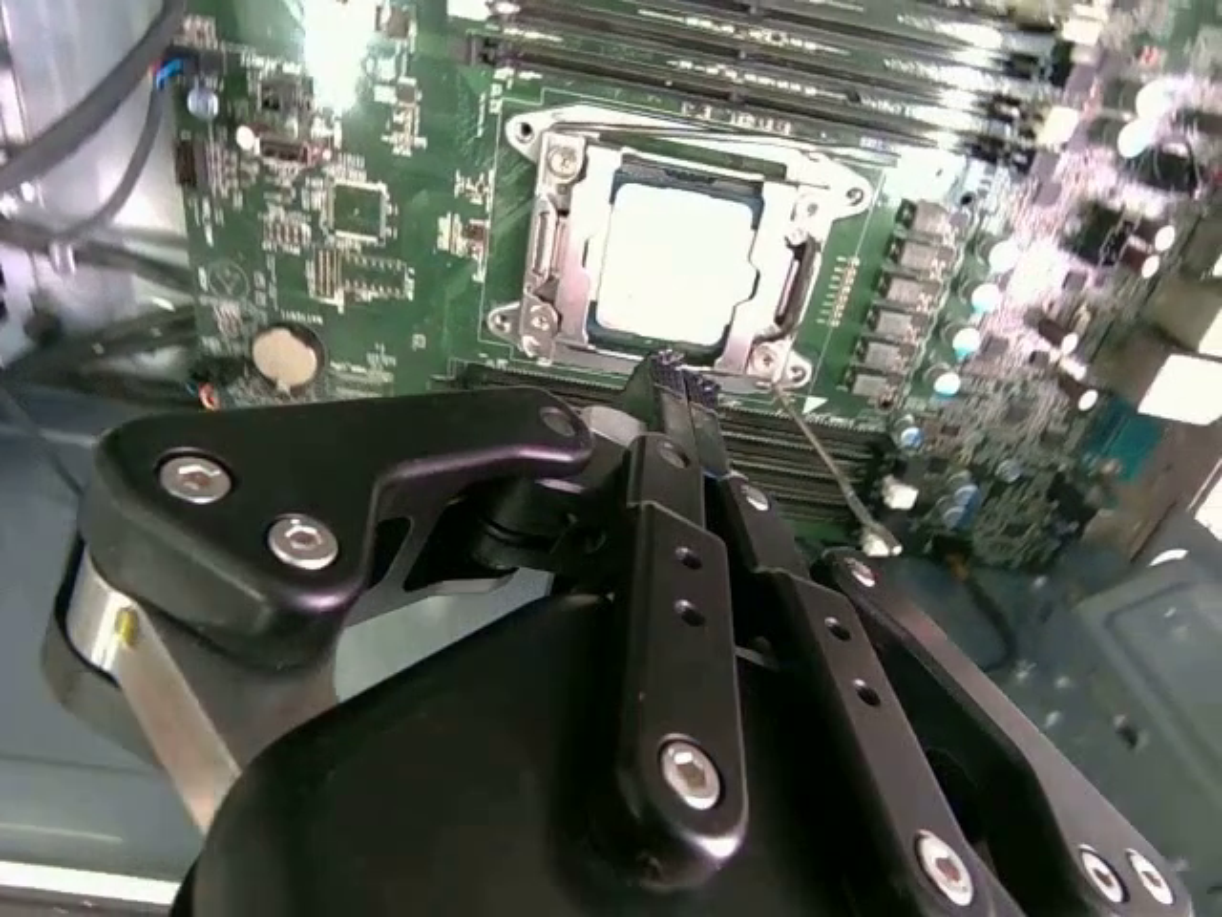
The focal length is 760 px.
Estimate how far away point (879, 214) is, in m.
0.21
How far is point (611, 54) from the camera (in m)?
0.19
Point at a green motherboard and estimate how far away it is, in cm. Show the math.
Pixel: (961, 199)
Edges: (197, 282), (1161, 282)
Size in the image = 1161 - 197 = 964 px
Physical size ≈ 29.1 cm
Distance from the camera = focal length × physical size / size in the image = 760 × 29.1 / 964 = 22.9 cm
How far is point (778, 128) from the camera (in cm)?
20.3
